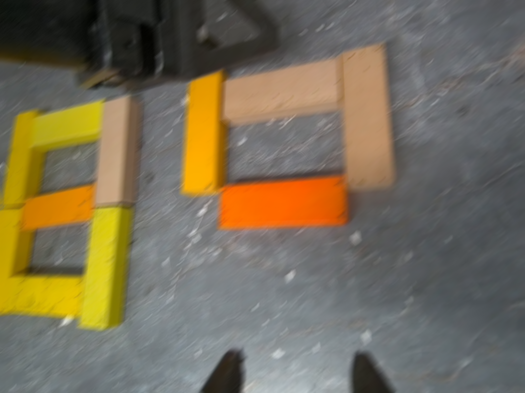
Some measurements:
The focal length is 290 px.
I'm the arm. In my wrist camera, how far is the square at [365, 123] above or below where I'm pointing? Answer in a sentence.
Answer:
To line the gripper up with the square at [365, 123] in its own frame, it must move 1.9 in up.
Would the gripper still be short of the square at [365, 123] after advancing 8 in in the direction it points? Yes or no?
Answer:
no
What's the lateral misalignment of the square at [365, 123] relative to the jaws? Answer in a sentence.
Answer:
Compared with the fingertips, the square at [365, 123] sits off to the side by 1.6 in right.
